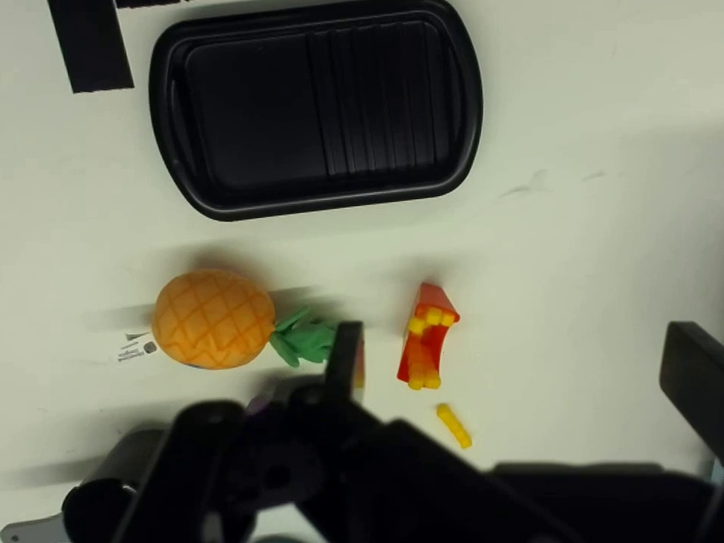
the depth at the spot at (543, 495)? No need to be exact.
9 cm
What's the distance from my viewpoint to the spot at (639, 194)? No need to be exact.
47 cm
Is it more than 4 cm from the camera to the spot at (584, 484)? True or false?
true
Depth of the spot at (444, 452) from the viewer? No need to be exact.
9 cm
